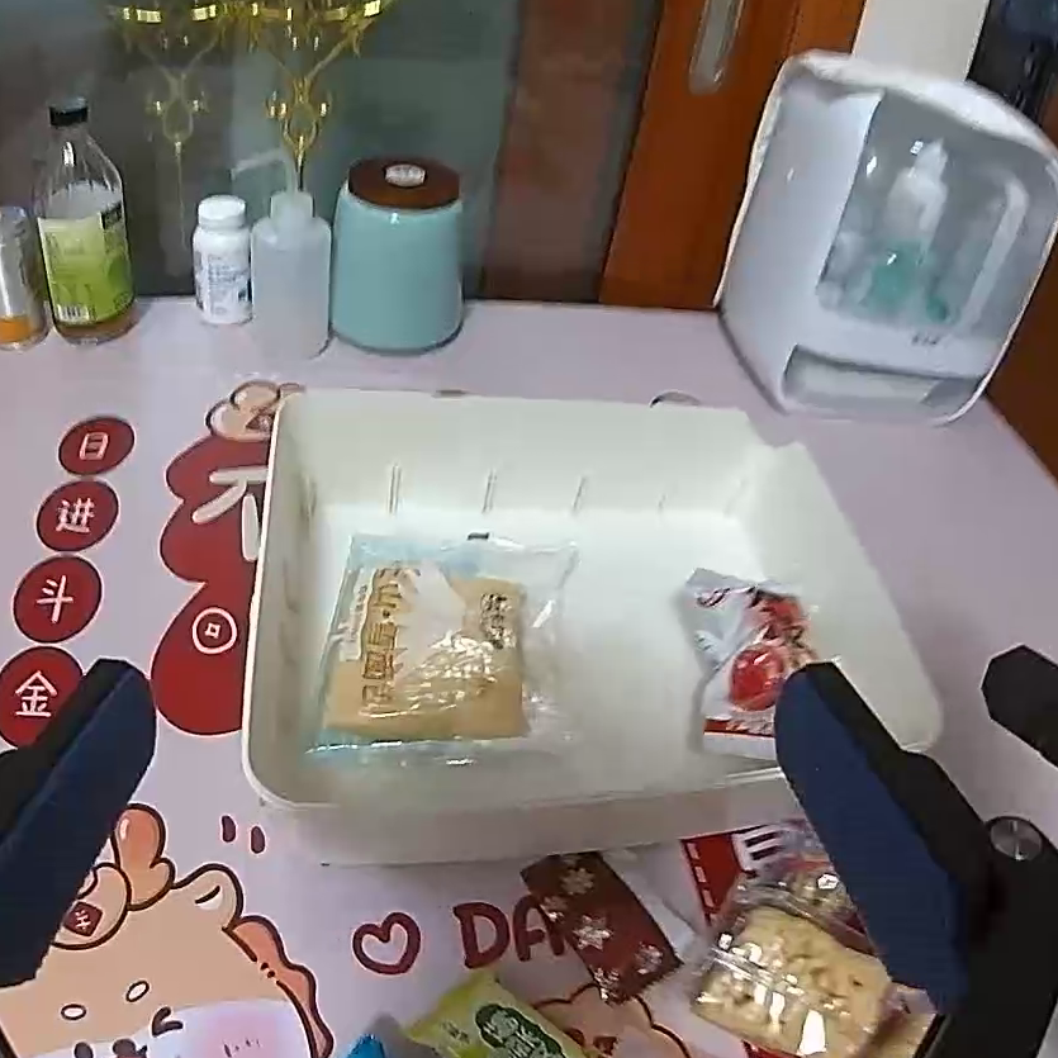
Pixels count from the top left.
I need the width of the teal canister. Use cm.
Somewhere near 9.8 centimetres.
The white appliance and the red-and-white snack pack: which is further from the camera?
That would be the white appliance.
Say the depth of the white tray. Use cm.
The depth is 28.3 centimetres.
